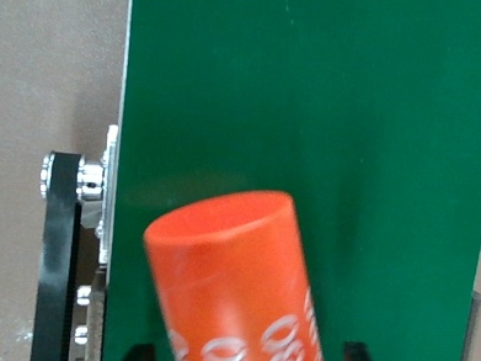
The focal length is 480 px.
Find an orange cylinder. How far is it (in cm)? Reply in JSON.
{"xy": [240, 333], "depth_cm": 12.8}
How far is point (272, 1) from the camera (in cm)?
16.3
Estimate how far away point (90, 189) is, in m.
0.19
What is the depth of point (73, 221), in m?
0.18
